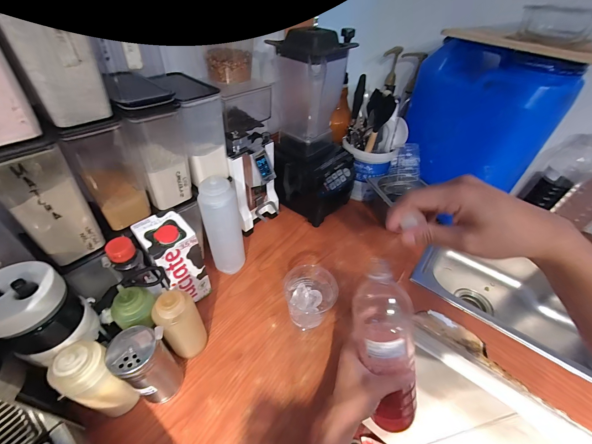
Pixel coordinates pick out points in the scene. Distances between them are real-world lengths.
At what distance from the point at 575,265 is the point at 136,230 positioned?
1.776 feet

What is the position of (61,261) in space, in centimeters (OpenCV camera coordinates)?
(-34.5, 5.8, 38.9)

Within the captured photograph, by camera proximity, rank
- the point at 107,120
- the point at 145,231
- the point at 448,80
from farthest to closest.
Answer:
1. the point at 448,80
2. the point at 145,231
3. the point at 107,120

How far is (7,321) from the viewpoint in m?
0.279

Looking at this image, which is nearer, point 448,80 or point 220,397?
point 220,397

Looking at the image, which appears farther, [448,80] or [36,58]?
[448,80]

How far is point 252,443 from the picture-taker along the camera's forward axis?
0.401 meters

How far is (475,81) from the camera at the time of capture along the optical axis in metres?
0.601

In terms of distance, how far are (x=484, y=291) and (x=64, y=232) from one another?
1.079 metres

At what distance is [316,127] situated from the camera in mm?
565

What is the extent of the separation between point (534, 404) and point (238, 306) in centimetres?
58.2

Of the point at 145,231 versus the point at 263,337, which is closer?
the point at 145,231

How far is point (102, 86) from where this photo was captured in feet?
1.124

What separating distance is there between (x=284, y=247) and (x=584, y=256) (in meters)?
0.548

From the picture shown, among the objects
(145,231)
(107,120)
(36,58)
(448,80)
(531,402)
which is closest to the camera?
(36,58)

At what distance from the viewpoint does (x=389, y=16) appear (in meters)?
0.829

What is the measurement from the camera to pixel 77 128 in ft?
1.121

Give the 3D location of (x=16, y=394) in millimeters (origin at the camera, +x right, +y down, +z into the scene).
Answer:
(-347, 215, 329)

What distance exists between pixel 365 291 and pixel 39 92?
0.462m

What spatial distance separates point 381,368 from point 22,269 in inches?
18.69

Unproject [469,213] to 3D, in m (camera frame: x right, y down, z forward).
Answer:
(0.155, -0.007, 0.236)

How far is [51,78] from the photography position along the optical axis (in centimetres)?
29.7

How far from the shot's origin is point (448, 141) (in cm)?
71.4
